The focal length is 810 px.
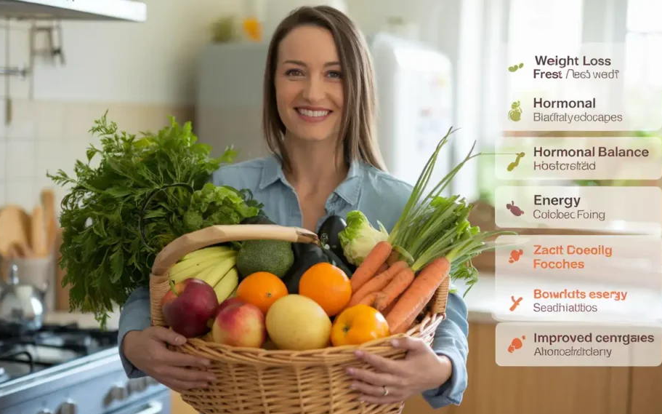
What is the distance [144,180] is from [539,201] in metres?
1.92

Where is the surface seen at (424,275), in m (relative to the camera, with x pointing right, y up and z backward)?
(0.14, -0.10, -1.20)

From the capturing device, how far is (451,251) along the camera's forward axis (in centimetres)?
125

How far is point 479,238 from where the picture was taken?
50.0 inches

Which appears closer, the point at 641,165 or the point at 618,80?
the point at 641,165

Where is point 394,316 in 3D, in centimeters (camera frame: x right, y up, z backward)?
(9, -16, -114)

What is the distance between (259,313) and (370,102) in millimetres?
524

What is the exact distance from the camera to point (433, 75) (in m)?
3.22

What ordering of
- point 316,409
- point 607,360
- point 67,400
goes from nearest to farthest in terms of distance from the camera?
1. point 316,409
2. point 67,400
3. point 607,360

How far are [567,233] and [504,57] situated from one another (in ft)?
4.01

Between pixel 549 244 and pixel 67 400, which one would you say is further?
pixel 549 244

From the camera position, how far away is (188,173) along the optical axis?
4.67 ft

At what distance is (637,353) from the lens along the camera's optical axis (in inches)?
87.9

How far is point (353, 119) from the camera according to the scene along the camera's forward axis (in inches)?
55.9

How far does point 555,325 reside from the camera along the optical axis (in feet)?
7.80

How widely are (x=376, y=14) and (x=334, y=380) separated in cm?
321

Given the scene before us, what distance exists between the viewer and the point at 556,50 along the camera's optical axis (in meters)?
3.60

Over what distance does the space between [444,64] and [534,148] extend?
52 centimetres

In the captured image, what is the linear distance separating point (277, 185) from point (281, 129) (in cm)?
13

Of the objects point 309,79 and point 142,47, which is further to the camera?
point 142,47

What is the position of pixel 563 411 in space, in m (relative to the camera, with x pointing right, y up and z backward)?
(0.67, -0.59, -2.33)

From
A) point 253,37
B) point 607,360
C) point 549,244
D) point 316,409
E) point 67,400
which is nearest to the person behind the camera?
point 316,409

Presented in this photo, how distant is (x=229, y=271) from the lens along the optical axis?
48.5 inches
